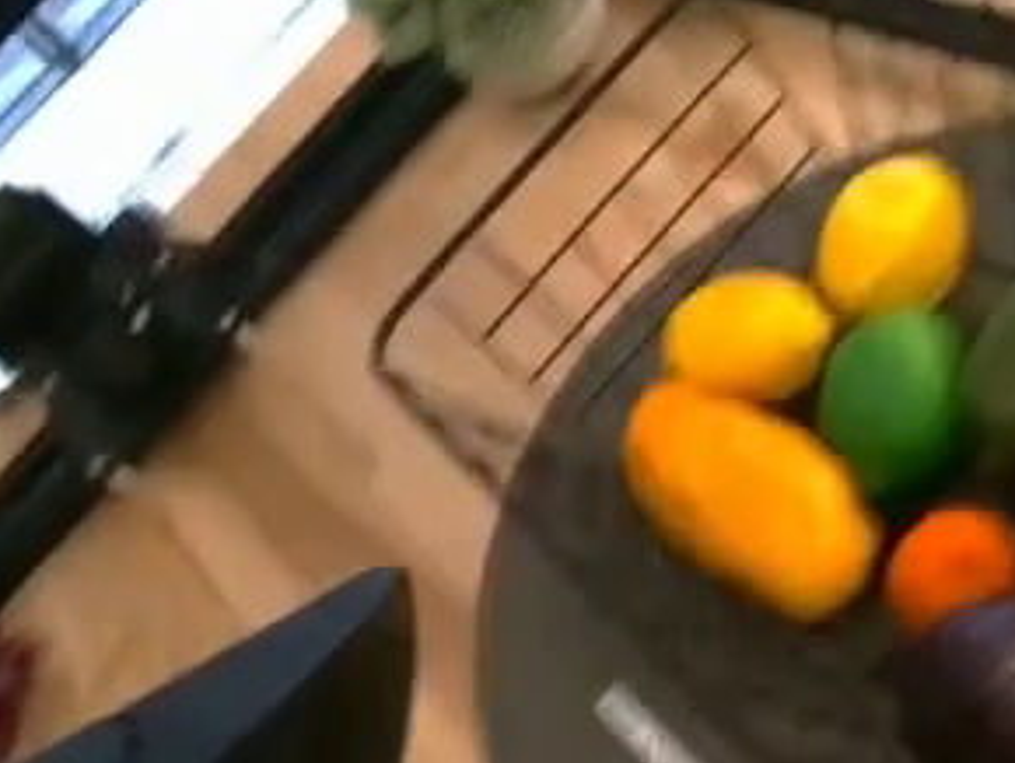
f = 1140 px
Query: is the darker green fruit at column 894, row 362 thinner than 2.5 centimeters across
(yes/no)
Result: no
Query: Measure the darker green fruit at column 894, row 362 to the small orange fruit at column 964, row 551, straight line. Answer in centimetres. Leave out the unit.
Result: 7.1
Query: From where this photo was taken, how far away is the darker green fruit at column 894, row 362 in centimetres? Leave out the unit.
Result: 38.9
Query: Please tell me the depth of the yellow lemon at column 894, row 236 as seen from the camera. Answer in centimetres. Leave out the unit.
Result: 41.7
